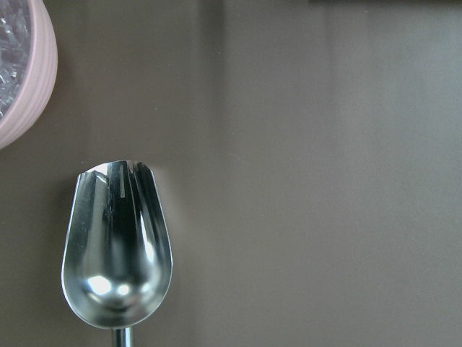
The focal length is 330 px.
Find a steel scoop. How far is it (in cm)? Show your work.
Position in the image: (117, 246)
Edges: (63, 254), (171, 254)
Size in the image = 171 - 63 = 108 px
True size ≈ 9.5 cm
Depth = focal length · true size / size in the image = 330 · 9.5 / 108 = 29.0 cm
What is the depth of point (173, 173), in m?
0.325
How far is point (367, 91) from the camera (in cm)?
32.3
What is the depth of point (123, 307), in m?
0.297
